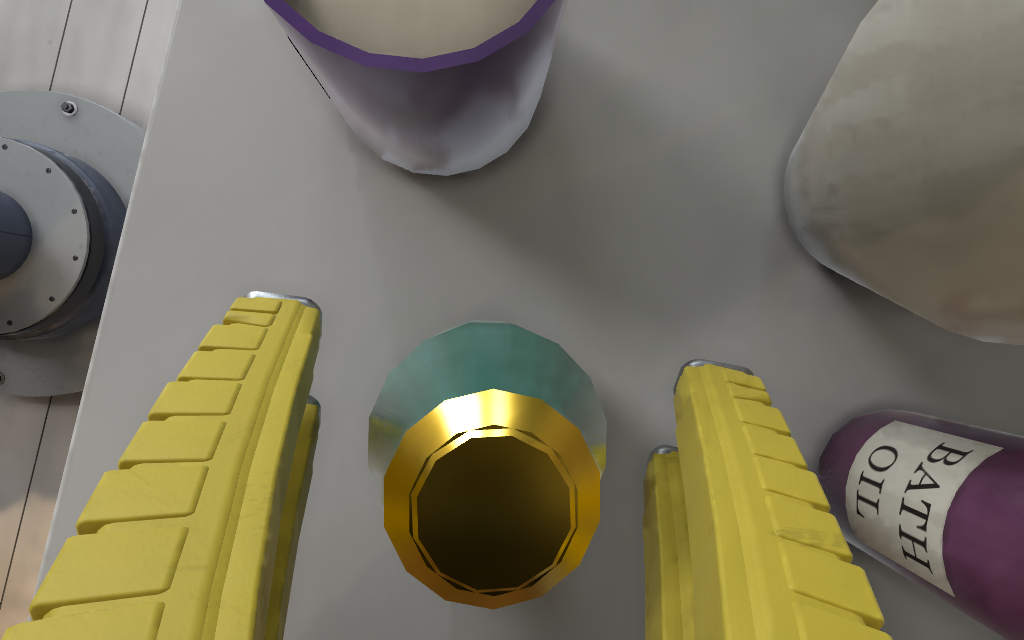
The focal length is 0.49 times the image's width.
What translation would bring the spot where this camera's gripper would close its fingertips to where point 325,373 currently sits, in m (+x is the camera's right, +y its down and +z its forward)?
(-0.067, -0.002, 0.053)

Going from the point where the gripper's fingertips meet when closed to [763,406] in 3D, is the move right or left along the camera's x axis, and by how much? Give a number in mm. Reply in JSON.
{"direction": "right", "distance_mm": 64}

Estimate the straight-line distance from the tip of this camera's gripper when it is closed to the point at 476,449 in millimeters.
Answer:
63

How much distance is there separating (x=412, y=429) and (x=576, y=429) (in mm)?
28

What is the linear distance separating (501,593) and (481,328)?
0.060 metres

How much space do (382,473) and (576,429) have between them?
0.174ft

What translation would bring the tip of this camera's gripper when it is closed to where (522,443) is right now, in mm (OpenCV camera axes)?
(6, -3, -62)

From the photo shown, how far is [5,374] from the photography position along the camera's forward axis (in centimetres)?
90.2

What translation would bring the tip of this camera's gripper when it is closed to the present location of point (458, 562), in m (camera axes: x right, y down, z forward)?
(-0.004, 0.016, -0.063)

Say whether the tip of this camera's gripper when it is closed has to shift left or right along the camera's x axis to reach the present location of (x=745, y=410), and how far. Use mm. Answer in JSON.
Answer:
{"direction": "right", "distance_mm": 58}

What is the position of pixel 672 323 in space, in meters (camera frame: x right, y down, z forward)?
(0.065, 0.001, 0.207)

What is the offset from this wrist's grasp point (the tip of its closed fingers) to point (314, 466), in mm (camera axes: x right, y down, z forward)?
(-71, 34, 53)

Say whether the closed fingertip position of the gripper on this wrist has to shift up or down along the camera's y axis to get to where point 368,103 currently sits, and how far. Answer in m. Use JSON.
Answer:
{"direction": "up", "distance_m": 0.080}

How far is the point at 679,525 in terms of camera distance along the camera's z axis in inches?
4.93

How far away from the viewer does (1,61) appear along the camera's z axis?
938mm

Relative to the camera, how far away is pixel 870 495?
0.180 m

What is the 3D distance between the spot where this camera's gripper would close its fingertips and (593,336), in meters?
0.072

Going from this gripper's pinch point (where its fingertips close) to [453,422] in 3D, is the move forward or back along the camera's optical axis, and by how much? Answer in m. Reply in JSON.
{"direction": "back", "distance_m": 0.060}

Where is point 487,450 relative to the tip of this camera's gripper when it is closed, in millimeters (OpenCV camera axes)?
(1, -2, -63)

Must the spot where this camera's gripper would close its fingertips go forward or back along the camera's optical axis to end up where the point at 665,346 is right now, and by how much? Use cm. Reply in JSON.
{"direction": "forward", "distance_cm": 6.2}
